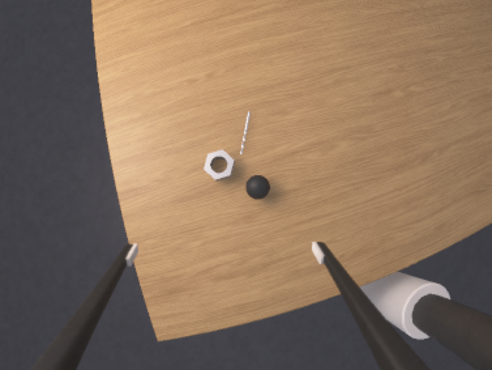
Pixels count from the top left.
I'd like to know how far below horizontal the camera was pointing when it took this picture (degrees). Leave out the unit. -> 82
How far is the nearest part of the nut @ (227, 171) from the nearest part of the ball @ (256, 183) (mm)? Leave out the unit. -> 25
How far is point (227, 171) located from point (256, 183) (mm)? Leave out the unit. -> 46
